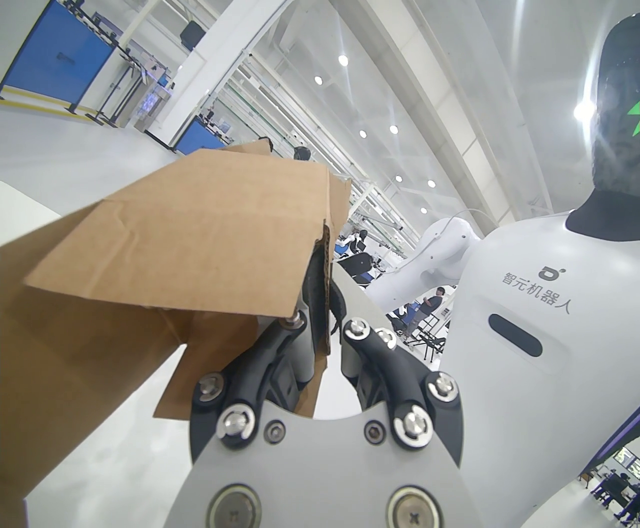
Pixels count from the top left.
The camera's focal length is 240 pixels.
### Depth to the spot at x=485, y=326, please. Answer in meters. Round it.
0.32 meters

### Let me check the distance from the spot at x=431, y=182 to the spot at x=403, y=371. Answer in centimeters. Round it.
735 centimeters

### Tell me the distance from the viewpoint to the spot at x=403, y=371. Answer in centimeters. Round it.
8 centimeters

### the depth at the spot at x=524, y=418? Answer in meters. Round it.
0.25 meters

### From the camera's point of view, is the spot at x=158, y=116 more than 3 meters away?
yes

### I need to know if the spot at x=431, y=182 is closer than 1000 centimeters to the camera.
yes

